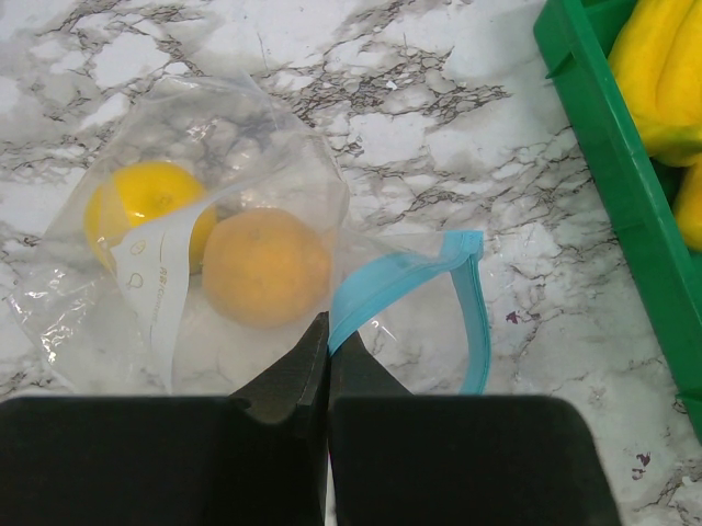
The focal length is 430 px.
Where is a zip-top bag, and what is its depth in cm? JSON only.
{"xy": [273, 143], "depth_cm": 32.0}
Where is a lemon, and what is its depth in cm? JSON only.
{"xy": [137, 202], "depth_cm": 24.9}
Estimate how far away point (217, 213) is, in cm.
25.6
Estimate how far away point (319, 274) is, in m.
0.25
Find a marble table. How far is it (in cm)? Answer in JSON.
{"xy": [439, 132], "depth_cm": 32.4}
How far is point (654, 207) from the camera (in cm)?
25.7
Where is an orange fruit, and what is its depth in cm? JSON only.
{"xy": [267, 266], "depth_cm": 23.2}
